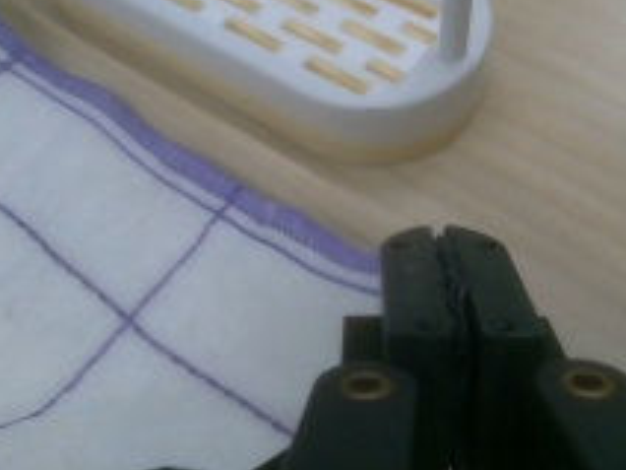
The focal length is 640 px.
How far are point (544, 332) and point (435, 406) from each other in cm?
1.6

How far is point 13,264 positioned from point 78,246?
18mm

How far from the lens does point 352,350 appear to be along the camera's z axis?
0.085m

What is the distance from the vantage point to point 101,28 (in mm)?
221

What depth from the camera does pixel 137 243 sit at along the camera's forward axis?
18.2 cm

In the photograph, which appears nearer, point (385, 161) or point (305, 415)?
point (305, 415)

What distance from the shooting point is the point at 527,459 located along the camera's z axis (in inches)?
2.87

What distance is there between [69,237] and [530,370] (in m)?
0.146

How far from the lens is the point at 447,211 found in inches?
6.92

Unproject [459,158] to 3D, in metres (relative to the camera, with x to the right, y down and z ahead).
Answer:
(0.043, -0.022, 0.184)

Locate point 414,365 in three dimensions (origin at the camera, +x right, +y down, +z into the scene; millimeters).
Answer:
(12, 16, 77)

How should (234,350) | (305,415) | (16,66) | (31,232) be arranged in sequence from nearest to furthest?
1. (305,415)
2. (234,350)
3. (31,232)
4. (16,66)

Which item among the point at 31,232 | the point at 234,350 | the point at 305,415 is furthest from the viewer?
the point at 31,232

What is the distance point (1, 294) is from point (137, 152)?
0.054 m

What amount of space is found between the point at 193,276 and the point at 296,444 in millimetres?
118

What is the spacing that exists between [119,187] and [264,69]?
0.055 metres

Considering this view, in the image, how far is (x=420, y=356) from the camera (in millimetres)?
77

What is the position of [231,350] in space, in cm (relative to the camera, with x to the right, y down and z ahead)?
(-2.0, 2.9, 16.4)

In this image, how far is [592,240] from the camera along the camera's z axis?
0.166 metres

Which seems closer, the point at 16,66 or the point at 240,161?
the point at 240,161

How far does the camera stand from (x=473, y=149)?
18.5cm

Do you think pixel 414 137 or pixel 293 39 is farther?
pixel 293 39

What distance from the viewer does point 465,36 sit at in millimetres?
161
